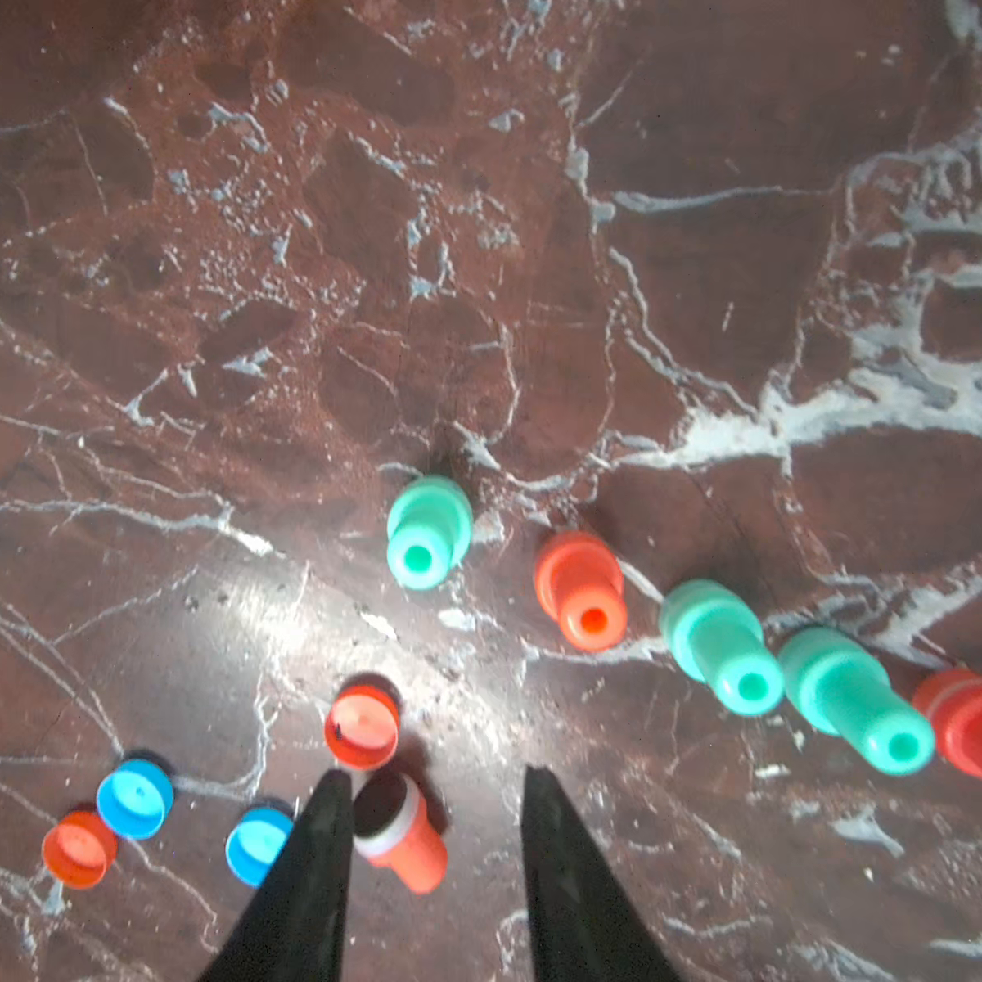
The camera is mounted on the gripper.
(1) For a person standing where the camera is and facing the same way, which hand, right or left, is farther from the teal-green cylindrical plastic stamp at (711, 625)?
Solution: Left
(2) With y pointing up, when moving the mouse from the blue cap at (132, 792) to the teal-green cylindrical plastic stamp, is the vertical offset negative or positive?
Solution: Positive
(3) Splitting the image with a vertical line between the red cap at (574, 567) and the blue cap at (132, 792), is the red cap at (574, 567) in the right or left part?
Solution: Right
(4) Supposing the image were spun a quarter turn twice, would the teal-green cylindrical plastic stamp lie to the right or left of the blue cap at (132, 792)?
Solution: Left
